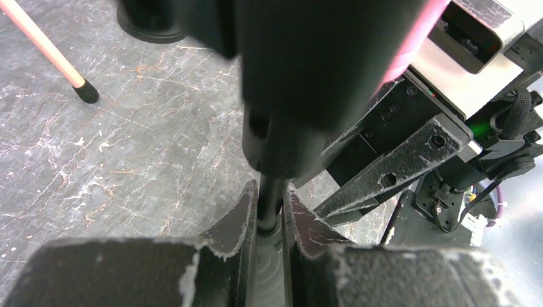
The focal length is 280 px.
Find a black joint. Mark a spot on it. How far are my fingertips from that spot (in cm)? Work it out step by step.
Where the fingertips would meet: at (272, 189), depth ≈ 14.9 cm
Black joint: at (87, 93), depth ≈ 32.3 cm
Forward = object depth - fingertip depth = 32.3 - 14.9 = 17.4 cm
Right of the fingertips ≈ -22.0 cm
Down from the fingertips ≈ -9.1 cm
Straight-line distance = sqrt(forward^2 + right^2 + down^2) = sqrt(17.4^2 + (-22.0)^2 + (-9.1)^2) = 29.5 cm
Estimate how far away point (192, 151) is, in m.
0.344
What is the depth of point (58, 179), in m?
0.280
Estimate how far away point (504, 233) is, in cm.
43.2
